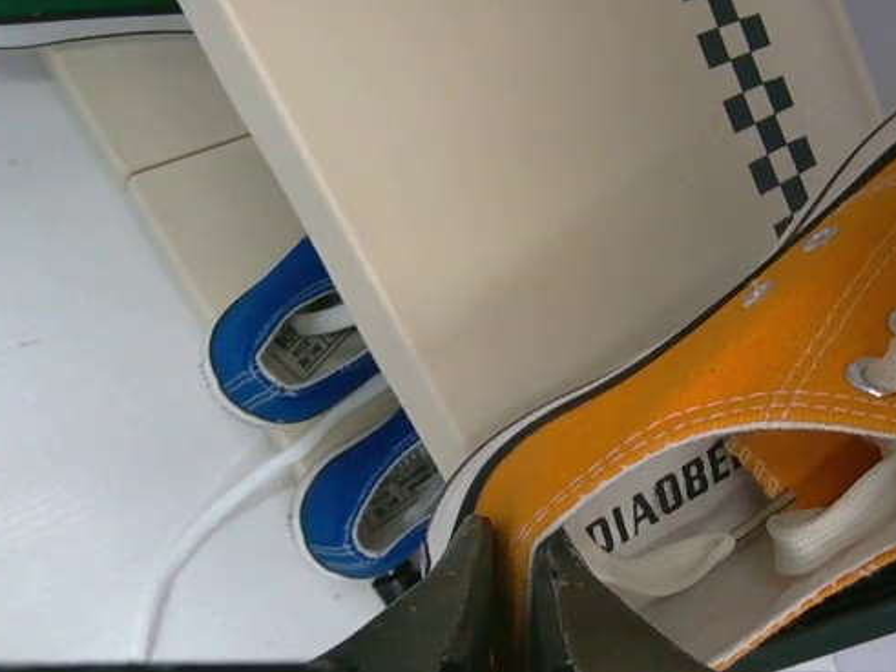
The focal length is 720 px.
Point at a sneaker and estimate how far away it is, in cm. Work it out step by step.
Location: (287, 353)
Edges: (244, 294), (330, 406)
Span in pixels = sqrt((330 - 244)^2 + (406 - 294)^2) = 141 px
Physical span: about 6.2 cm
Depth = focal length * physical span / span in pixels = 720 * 6.2 / 141 = 31.7 cm
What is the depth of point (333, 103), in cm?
17.9
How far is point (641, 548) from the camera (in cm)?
16.1
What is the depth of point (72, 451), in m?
0.341
